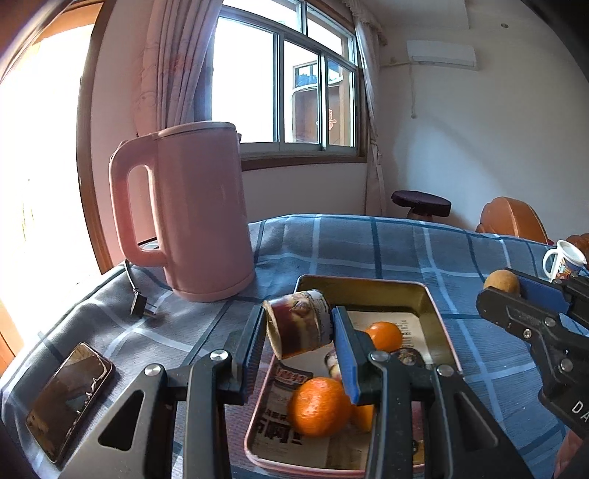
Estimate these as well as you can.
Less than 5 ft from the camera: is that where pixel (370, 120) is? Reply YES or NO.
NO
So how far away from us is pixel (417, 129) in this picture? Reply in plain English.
Pixel (417, 129) has a depth from the camera of 6.5 ft.
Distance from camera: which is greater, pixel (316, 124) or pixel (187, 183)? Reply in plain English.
Given pixel (316, 124) and pixel (187, 183), the farther one from the lens is pixel (316, 124).
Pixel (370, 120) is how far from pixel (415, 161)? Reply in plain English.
In the real scene, pixel (415, 161) and pixel (370, 120) are separated by 2.3 ft, point to point.
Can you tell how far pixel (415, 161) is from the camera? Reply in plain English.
Pixel (415, 161) lies at roughly 7.1 ft from the camera.
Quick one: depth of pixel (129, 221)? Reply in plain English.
Along the camera's viewing axis, pixel (129, 221) is 0.7 ft out.
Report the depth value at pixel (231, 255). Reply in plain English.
The range from the camera to pixel (231, 255) is 1.0 ft.
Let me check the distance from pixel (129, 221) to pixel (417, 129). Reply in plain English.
A straight line from pixel (129, 221) to pixel (417, 129) would be 8.9 ft long.
